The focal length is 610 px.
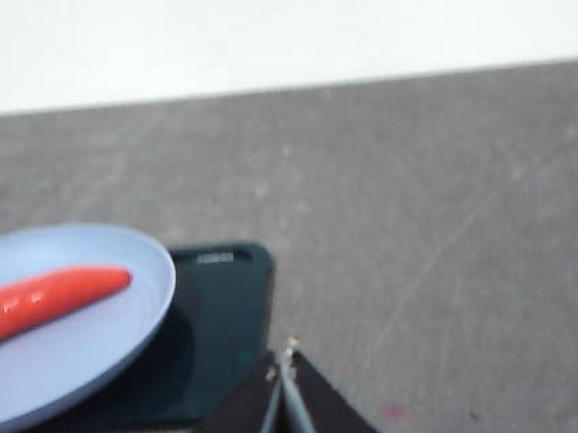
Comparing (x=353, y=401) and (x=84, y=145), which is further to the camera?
(x=84, y=145)

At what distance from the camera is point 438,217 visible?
0.448 m

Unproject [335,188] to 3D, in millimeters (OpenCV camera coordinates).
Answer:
(39, -24, 509)

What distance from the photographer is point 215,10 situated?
2.351 feet

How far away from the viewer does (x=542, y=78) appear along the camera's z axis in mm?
683

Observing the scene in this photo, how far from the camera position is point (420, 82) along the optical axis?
720 millimetres

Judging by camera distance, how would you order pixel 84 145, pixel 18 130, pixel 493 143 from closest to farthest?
pixel 493 143
pixel 84 145
pixel 18 130

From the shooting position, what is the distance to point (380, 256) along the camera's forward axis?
0.412 meters

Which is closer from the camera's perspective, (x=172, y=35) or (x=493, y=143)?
(x=493, y=143)

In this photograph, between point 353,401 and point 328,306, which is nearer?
point 353,401

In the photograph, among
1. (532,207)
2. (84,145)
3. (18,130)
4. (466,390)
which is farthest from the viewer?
(18,130)

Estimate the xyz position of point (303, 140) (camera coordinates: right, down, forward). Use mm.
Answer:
(14, -75, 606)

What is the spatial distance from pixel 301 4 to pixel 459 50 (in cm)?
19.1

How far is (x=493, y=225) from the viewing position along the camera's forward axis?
0.430 meters

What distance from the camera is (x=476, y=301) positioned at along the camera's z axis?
1.179 feet

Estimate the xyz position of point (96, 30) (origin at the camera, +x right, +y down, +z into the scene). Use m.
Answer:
(-0.228, -0.220, 0.734)

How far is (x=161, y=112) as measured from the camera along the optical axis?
0.730 meters

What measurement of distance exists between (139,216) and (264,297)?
0.570 feet

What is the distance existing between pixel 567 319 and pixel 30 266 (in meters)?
0.344

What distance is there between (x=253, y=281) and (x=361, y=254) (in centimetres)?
7.9

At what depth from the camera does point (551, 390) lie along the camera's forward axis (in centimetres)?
29.4

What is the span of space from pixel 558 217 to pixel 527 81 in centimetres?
30.0

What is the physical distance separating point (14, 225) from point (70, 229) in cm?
11.2
